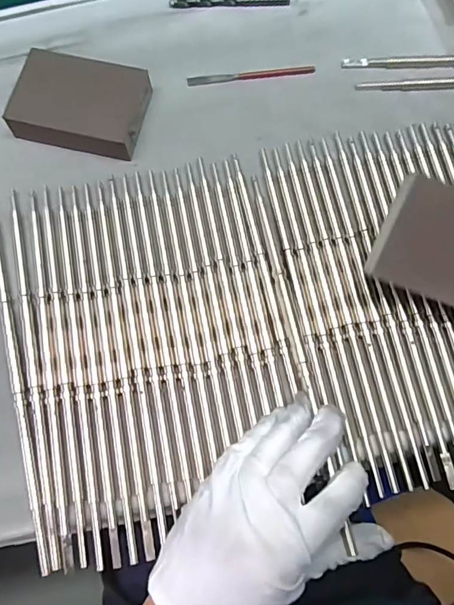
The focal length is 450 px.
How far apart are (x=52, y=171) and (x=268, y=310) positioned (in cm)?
20.0

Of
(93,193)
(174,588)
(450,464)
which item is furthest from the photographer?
(93,193)

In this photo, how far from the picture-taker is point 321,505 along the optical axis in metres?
0.246

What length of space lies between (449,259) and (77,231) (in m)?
0.258

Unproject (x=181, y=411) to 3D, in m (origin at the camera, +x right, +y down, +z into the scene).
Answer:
(-0.031, 0.073, 0.305)

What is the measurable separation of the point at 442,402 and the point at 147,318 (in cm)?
21.1

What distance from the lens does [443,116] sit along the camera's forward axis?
373 mm

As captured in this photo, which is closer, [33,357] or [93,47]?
[33,357]

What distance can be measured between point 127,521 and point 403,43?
0.437 m

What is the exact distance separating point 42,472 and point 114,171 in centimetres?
22.4

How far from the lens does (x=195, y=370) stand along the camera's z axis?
31.2 cm

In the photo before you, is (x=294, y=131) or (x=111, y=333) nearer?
(x=111, y=333)

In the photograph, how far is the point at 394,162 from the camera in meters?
0.360

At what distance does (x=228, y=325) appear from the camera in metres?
0.320

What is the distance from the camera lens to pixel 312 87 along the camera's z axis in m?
0.380

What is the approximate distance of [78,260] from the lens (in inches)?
13.15

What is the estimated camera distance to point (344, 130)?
36.9cm

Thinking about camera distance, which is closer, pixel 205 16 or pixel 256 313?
pixel 256 313

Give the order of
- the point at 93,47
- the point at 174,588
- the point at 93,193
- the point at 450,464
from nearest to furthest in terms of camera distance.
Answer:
1. the point at 174,588
2. the point at 450,464
3. the point at 93,193
4. the point at 93,47

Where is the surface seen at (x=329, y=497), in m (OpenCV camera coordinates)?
(0.056, 0.107, 0.249)

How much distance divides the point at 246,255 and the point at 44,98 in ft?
0.656

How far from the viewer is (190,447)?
0.298 m

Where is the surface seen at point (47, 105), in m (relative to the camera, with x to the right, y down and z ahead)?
(-0.139, -0.153, 0.352)
